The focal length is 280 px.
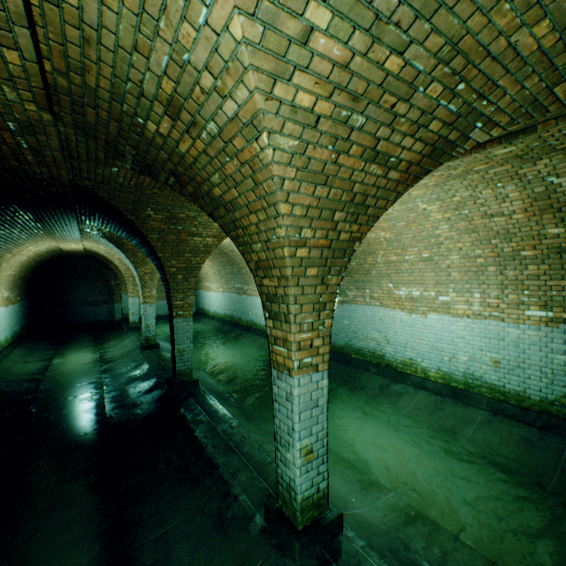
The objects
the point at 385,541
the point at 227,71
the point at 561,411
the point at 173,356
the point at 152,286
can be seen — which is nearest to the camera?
the point at 227,71

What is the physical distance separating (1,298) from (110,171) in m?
10.9

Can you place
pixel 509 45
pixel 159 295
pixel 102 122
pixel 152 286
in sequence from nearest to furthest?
pixel 509 45 < pixel 102 122 < pixel 152 286 < pixel 159 295

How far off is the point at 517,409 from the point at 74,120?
796 cm

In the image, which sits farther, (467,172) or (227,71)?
(467,172)

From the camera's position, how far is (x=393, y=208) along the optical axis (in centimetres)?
599

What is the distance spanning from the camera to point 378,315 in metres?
7.94

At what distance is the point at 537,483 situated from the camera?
13.8 ft

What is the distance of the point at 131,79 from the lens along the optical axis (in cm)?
197

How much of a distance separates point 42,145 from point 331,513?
16.4 feet

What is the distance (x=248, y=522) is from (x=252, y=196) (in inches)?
143

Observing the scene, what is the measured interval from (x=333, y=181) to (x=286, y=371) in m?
1.89

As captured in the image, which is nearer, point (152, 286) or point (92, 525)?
point (92, 525)

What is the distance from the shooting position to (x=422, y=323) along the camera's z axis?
22.6ft

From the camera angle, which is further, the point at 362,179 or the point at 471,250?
the point at 471,250

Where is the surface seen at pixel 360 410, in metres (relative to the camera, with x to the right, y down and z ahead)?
(1.84, 3.04, 6.74)

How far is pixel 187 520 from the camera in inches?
142

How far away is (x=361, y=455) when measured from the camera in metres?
5.16

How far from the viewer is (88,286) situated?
18.5m

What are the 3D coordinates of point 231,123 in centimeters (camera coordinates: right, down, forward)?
(-35, -109, 193)

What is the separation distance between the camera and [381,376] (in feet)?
25.4

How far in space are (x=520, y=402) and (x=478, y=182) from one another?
13.8 ft

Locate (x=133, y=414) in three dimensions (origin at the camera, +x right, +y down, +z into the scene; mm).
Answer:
(-3478, 3047, 6566)
